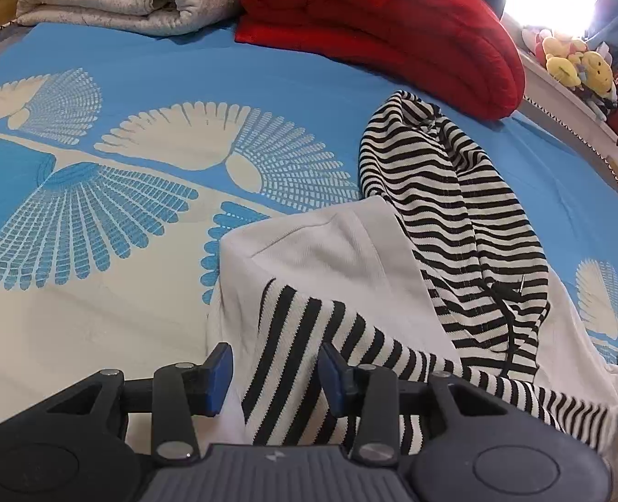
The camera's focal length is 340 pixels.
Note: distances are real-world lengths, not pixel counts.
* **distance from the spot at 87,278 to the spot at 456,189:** 36.7 cm
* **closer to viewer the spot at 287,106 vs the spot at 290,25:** the spot at 287,106
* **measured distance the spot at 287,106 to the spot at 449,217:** 24.2 cm
